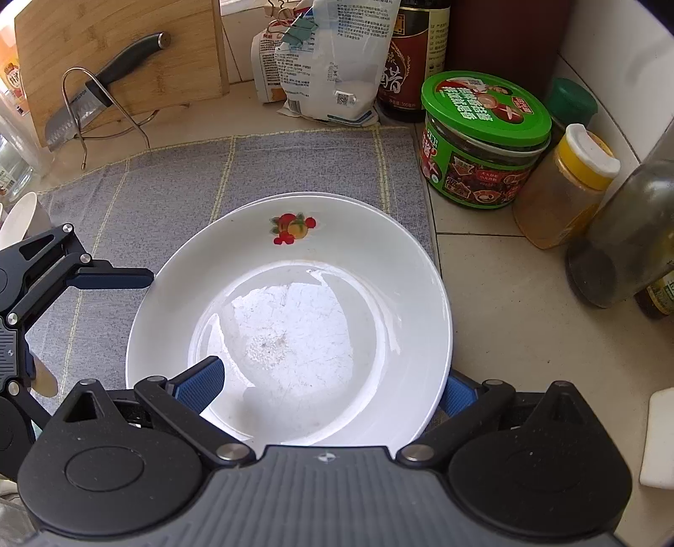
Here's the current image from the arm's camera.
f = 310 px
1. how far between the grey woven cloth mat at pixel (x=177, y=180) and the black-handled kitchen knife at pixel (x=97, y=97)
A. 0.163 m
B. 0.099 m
A
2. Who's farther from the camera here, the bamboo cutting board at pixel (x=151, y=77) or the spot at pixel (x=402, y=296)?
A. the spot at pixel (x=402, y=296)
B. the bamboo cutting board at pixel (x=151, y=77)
B
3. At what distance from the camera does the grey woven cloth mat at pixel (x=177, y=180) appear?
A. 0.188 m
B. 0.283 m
B
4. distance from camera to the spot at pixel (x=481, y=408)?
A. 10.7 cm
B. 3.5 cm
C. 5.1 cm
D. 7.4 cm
D
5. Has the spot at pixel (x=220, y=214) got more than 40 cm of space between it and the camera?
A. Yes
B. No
B
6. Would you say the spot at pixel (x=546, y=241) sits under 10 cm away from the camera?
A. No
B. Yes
A
